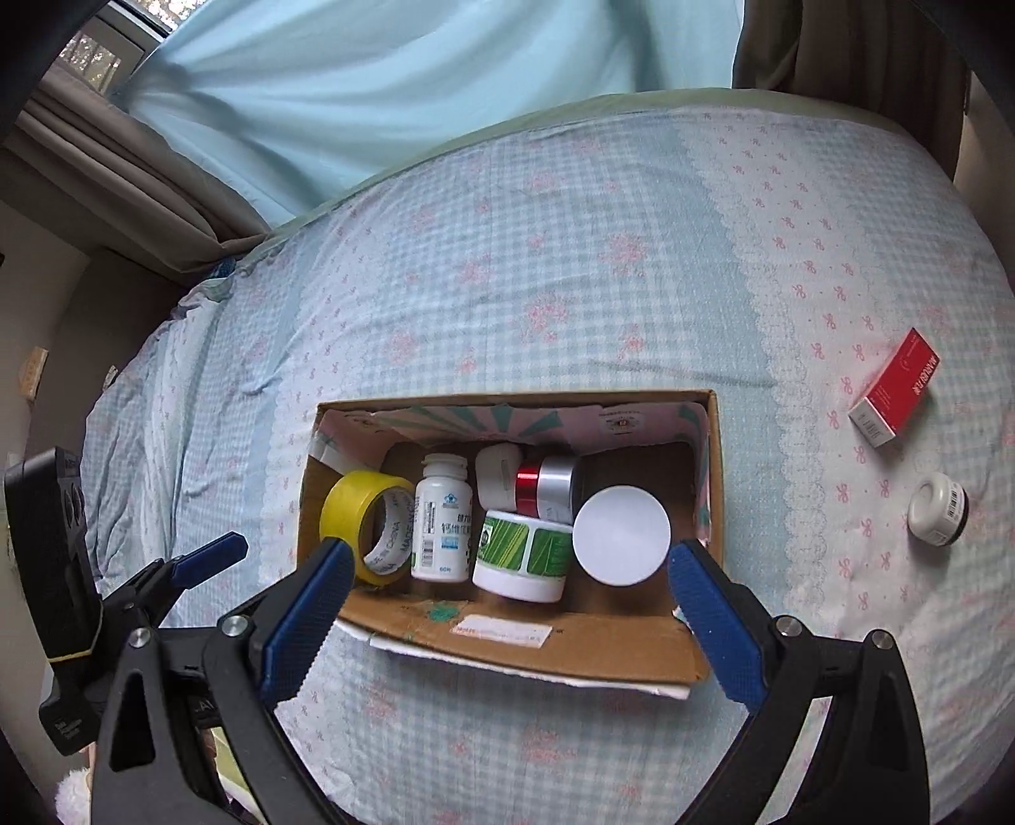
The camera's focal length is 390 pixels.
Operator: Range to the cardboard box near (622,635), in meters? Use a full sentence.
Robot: The depth of the cardboard box near (622,635) is 0.226 m.
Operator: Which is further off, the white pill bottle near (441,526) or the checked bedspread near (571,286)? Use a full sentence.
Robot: Of the white pill bottle near (441,526) and the checked bedspread near (571,286), the one with the larger depth is the checked bedspread.
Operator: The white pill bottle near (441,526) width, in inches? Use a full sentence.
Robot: The white pill bottle near (441,526) is roughly 1.9 in across.
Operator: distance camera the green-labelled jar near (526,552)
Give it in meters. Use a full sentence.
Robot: The green-labelled jar near (526,552) lies at roughly 0.252 m from the camera.
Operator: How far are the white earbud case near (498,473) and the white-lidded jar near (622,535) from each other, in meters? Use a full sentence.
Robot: Taking depth into account, the white earbud case near (498,473) and the white-lidded jar near (622,535) are 0.120 m apart.
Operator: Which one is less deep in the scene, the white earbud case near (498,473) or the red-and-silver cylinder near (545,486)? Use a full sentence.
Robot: Of the white earbud case near (498,473) and the red-and-silver cylinder near (545,486), the camera is closer to the red-and-silver cylinder.
